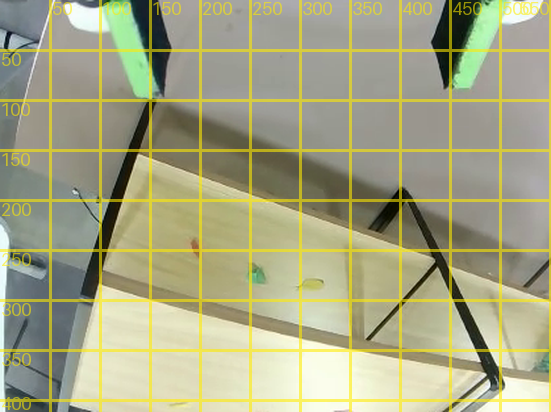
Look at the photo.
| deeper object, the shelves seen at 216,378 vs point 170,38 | point 170,38 |
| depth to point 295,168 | 68.1 cm |
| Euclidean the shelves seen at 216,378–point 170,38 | 39.3 cm |
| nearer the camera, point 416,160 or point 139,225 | point 139,225 |
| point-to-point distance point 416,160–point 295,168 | 18.3 cm |
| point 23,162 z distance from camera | 63.1 cm |
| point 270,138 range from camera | 64.9 cm |
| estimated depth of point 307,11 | 54.5 cm |
